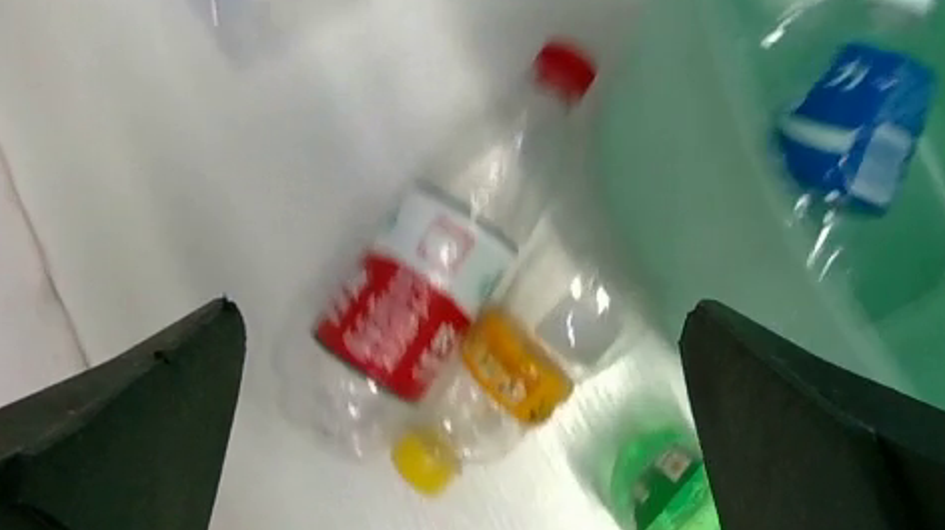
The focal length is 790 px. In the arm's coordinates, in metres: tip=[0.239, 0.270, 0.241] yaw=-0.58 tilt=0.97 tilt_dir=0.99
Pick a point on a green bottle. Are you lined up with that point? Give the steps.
Green bottle: at (659, 493)
Spot straight below the gripper: (462, 306)
Gap right in the picture ~ 0.080 m
Gap up in the picture ~ -0.075 m
Picture right, in the arm's axes = (cos(yaw), sin(yaw)) = (cos(-0.58), sin(-0.58)) = (0.836, -0.548)
Picture up, in the arm's axes = (-sin(yaw), cos(yaw)) = (0.548, 0.836)
Move = gap right * picture right + gap up * picture up = 0.080 * (0.836, -0.548) + (-0.075) * (0.548, 0.836) = (0.026, -0.107) m
Target = tip + move = (0.239, 0.270) + (0.026, -0.107) = (0.265, 0.163) m
Distance to move = sqrt(0.026**2 + (-0.107)**2) = 0.110 m
Lined up (within 0.02 m)? 0.110 >= 0.02, so no
